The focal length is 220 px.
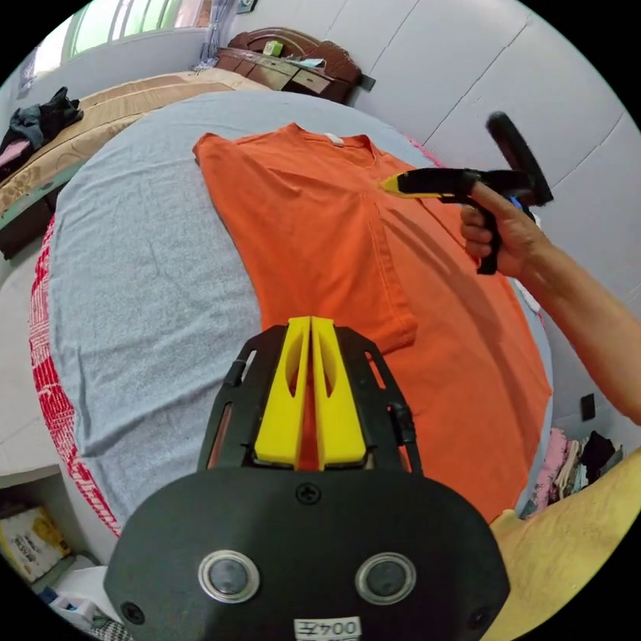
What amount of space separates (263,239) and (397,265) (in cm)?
17.4

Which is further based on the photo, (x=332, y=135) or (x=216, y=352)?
(x=332, y=135)

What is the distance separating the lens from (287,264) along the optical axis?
0.663 ft

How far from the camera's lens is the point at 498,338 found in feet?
1.114

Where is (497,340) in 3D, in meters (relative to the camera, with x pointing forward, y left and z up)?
(0.336, -0.339, -0.035)

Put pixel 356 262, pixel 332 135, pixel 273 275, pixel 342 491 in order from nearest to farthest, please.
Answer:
pixel 342 491
pixel 273 275
pixel 356 262
pixel 332 135

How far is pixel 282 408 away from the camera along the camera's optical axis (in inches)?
2.87

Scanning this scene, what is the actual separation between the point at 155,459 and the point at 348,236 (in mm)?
292

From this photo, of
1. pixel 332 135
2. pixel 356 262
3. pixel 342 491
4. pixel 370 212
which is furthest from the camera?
pixel 332 135

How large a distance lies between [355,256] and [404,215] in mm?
185

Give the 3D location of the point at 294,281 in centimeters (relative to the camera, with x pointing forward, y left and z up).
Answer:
(19.7, 2.4, 3.6)

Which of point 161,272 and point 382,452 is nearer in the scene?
point 382,452

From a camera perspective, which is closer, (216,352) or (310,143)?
(216,352)

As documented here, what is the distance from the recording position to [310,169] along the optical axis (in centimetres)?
29.1

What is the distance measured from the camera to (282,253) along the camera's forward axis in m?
0.205

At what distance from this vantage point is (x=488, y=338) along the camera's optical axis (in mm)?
318

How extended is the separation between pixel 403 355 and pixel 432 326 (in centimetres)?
7.3

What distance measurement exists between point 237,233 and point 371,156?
0.414 metres

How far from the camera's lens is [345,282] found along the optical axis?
0.221 meters

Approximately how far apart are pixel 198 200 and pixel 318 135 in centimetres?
32.1

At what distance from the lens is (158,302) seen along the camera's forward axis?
14.7cm

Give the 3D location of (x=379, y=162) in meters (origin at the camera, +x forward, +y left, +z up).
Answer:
(0.414, -0.139, 0.360)

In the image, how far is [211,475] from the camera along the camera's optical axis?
45 millimetres
